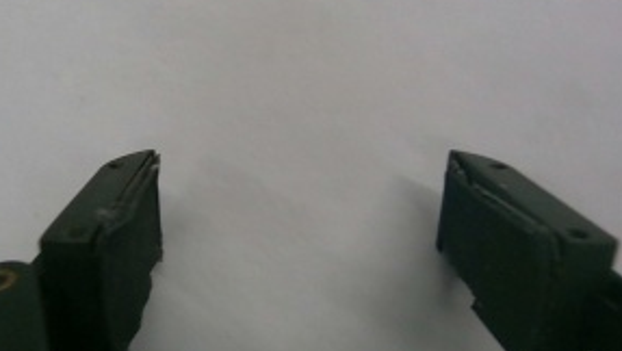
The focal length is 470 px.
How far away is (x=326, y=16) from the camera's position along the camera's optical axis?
13.1cm

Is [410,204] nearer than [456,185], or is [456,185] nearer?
[456,185]

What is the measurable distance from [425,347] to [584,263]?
0.051 m

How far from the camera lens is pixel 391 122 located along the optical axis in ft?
0.406

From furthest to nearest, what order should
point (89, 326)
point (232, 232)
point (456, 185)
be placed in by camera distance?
point (232, 232) > point (456, 185) > point (89, 326)

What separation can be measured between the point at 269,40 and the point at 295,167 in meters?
0.037

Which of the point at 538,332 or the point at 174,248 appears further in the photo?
the point at 174,248

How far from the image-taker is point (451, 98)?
128mm

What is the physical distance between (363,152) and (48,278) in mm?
79

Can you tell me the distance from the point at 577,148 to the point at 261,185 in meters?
0.082

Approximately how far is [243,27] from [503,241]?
86 millimetres

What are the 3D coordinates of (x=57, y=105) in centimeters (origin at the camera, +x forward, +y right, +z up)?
(11.4, -6.5, 1.8)

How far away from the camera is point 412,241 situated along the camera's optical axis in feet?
0.347

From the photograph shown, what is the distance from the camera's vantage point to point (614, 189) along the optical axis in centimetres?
12.6

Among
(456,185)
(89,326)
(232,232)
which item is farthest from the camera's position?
(232,232)

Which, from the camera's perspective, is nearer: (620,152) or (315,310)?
(315,310)

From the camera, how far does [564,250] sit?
0.067m

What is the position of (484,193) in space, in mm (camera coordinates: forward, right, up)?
(82, 29, -3)

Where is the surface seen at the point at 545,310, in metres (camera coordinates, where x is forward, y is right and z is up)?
(0.070, 0.032, -0.019)

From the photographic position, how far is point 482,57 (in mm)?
133

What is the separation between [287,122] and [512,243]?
62mm

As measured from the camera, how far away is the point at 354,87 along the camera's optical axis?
0.411 ft

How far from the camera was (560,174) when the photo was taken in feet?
0.412
